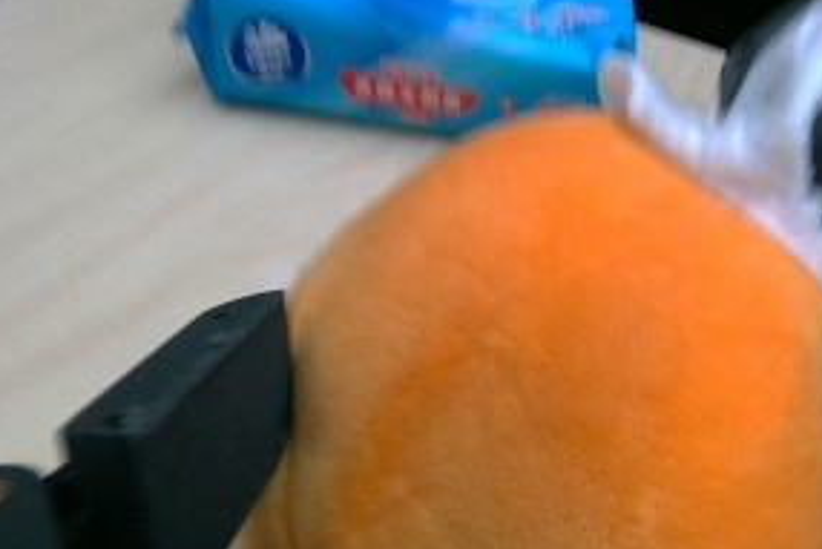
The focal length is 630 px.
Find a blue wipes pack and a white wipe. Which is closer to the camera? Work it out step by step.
Blue wipes pack: at (435, 33), depth ≈ 26.1 cm
White wipe: at (745, 150), depth ≈ 9.5 cm
Depths: 9.5 < 26.1
Closer: white wipe
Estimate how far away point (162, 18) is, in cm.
34.4
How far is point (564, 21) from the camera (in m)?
0.282
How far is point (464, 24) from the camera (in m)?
0.264
